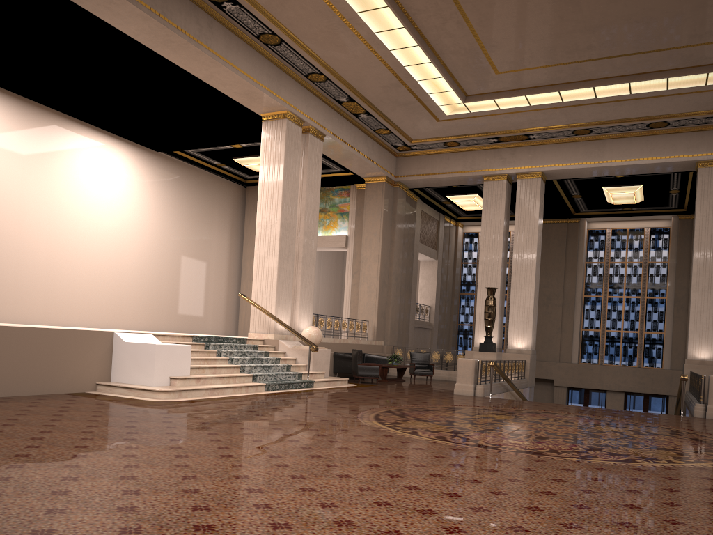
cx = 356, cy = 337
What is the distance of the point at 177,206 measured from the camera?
19.2 metres

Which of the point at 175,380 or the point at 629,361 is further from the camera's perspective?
the point at 629,361

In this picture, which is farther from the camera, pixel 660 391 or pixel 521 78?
pixel 660 391

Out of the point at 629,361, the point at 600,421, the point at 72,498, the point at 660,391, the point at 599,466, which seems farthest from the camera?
the point at 629,361

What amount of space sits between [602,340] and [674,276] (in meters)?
3.48

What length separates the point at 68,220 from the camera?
15.8 m

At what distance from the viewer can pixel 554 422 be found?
9347 mm

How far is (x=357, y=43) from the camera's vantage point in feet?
42.4

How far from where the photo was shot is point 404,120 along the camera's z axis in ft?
56.6

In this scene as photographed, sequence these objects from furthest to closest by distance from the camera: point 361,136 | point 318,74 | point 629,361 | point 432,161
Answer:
point 629,361 > point 432,161 > point 361,136 > point 318,74

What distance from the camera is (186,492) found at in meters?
3.99

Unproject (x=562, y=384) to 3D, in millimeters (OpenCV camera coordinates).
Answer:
(7959, 1788, 23731)

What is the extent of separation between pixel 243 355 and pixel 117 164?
799 cm

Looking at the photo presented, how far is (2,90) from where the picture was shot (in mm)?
14078

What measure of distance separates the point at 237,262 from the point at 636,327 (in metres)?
15.3

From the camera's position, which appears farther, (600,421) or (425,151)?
(425,151)

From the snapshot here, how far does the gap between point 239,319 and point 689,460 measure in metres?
17.4

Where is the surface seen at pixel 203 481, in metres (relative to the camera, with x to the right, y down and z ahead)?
(-1.08, 1.01, 4.32)

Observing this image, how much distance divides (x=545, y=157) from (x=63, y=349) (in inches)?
563

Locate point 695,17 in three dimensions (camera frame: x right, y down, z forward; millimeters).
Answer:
(6312, -5964, 11407)

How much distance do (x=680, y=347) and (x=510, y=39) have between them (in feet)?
47.6

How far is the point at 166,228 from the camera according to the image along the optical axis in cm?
1887

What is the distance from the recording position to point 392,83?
14.8 meters
